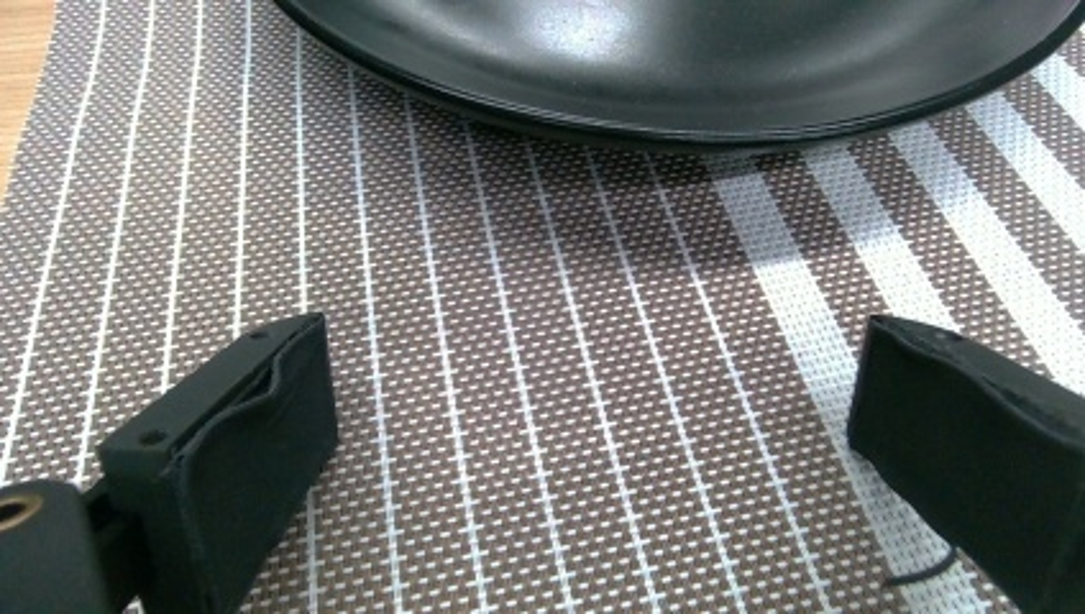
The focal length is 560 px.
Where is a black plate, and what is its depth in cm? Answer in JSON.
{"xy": [692, 65], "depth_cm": 13.2}
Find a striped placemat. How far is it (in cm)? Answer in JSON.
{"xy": [538, 318], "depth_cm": 10.7}
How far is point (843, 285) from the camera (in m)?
0.110
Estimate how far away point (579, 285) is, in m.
0.111
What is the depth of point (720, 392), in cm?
10.0
